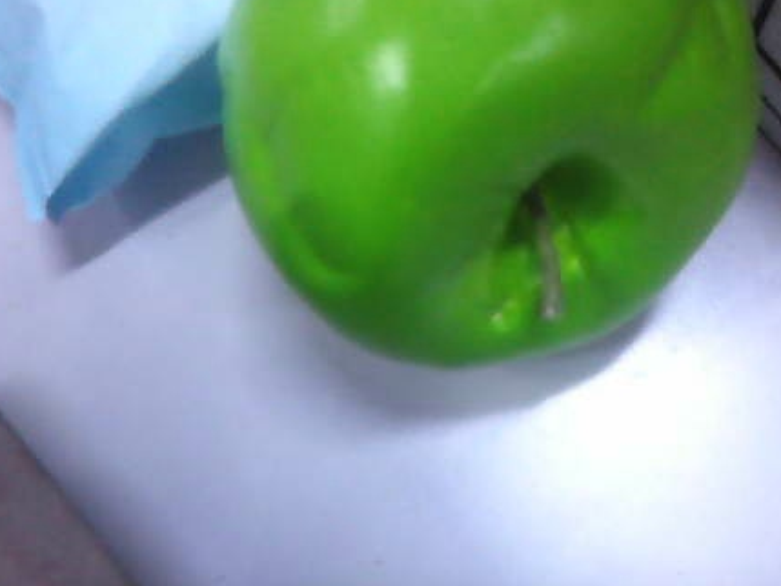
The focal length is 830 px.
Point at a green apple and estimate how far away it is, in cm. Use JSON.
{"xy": [490, 133], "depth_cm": 9.7}
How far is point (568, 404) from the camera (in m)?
0.159
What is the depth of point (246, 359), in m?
0.167
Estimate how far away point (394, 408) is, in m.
0.162
